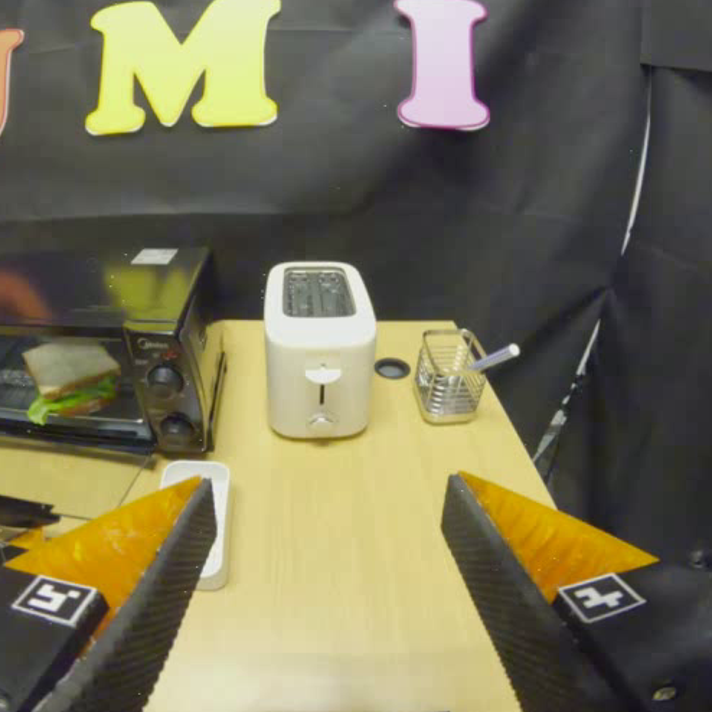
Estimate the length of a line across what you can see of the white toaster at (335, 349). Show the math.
Physical size ~ 11.8 cm
Endpoints: (267, 349), (375, 349)
Apparent size = 375 - 267 = 108 px
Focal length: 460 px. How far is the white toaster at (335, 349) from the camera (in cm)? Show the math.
Distance from the camera = focal length * physical size / apparent size = 460 * 11.8 / 108 = 50.3 cm
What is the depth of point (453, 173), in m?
0.81
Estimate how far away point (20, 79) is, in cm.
68.3
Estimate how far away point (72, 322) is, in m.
0.41
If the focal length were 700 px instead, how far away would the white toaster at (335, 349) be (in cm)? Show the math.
Distance from the camera = focal length * physical size / apparent size = 700 * 11.8 / 108 = 76.5 cm
